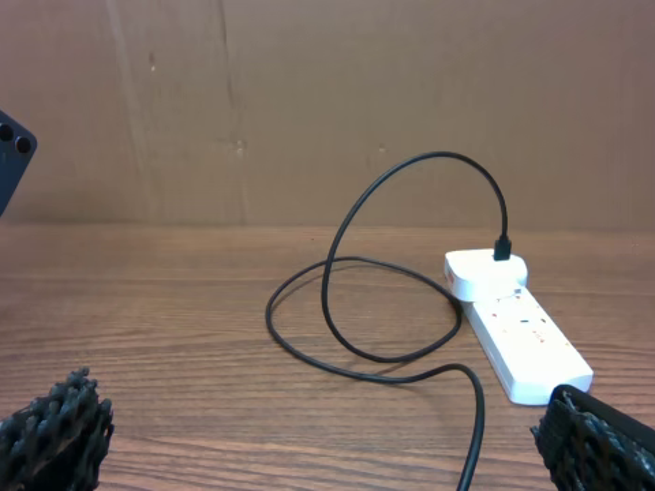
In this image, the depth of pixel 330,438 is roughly 12 inches.
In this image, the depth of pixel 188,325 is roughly 17 inches.
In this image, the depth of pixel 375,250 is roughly 22 inches.
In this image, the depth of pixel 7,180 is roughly 13 inches.
